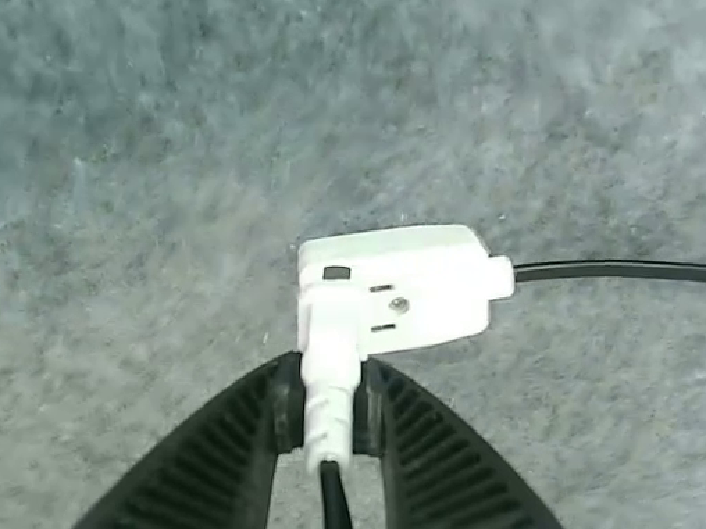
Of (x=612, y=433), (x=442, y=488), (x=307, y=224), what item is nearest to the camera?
(x=442, y=488)

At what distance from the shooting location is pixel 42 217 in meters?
0.177

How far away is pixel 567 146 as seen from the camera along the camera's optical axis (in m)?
0.167

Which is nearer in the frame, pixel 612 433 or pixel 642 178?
pixel 642 178

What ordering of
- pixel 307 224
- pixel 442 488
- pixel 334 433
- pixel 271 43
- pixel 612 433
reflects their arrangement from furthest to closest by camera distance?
pixel 612 433
pixel 307 224
pixel 271 43
pixel 334 433
pixel 442 488

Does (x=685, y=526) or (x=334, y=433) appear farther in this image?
(x=685, y=526)

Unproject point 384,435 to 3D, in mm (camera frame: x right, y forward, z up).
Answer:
(6, 111, -31)

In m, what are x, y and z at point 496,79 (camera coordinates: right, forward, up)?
(0.037, 0.160, 0.047)

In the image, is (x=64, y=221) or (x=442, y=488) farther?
(x=64, y=221)

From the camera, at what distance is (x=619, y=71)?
0.159 m

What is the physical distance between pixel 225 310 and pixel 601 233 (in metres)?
0.112

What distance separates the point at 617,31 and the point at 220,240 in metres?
0.118

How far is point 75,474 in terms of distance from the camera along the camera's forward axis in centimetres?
21.9

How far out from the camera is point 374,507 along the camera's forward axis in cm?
22.3

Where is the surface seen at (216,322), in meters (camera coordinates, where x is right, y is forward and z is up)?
(-0.042, 0.192, -0.018)

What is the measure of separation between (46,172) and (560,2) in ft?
0.457

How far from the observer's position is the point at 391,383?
0.402ft

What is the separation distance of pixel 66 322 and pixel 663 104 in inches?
7.07

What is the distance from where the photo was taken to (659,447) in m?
0.211

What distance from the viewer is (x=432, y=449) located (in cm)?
10.2

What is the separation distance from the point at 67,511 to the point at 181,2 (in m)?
0.179

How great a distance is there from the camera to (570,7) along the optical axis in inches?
6.02

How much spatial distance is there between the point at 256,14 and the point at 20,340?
0.121 meters
